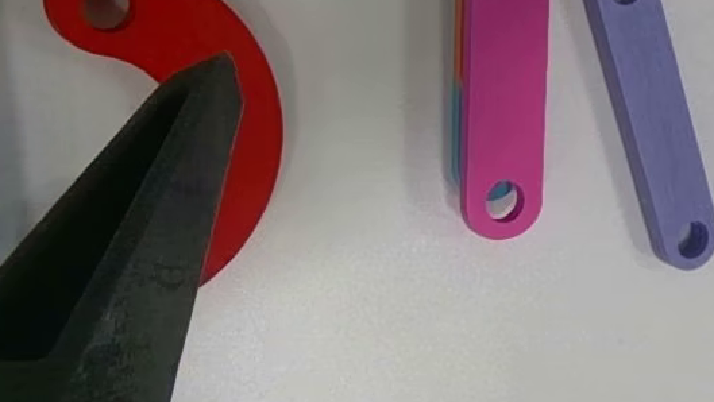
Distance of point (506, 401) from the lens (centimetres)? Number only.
22.3
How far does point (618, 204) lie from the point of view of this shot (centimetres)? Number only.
22.1
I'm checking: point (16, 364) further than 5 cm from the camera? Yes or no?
Yes
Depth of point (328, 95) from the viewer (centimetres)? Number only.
19.3
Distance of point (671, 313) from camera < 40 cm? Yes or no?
Yes
